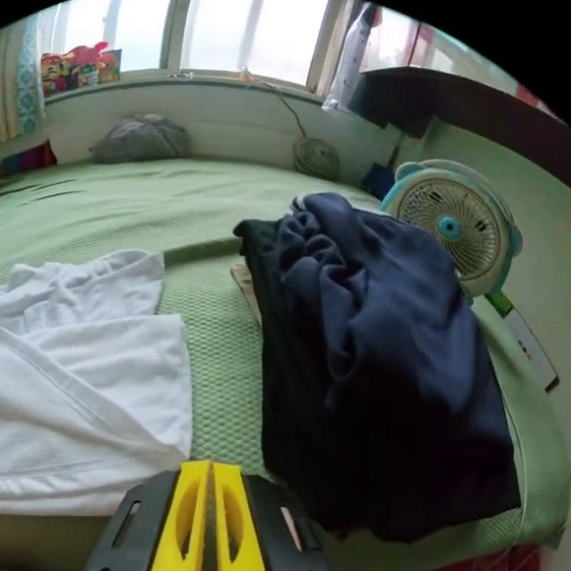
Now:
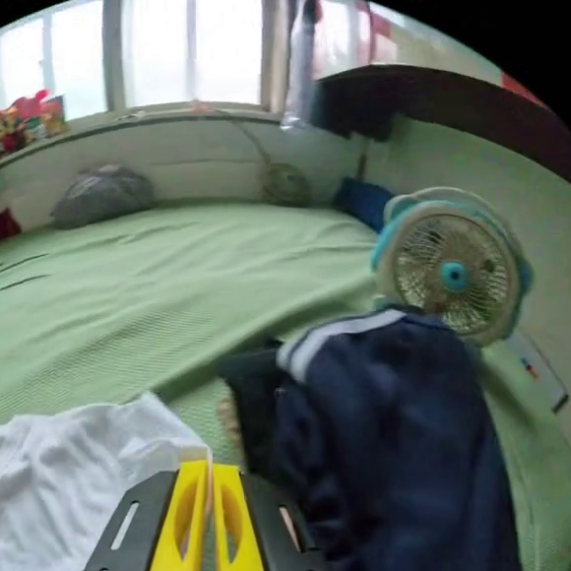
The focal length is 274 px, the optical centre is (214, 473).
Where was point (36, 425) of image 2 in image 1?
[66, 267]
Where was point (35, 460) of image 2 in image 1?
[58, 285]
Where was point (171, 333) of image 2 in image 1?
[194, 228]
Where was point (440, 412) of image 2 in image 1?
[414, 266]
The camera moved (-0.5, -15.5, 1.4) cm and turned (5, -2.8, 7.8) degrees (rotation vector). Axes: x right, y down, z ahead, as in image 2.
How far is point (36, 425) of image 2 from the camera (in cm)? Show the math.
Same point in image 1: (66, 267)
Lens distortion: too large to triangulate
Estimated depth ≈ 28.1 cm
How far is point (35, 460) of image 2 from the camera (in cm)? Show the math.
Same point in image 1: (58, 285)
Lens distortion: too large to triangulate
Estimated depth ≈ 25.6 cm
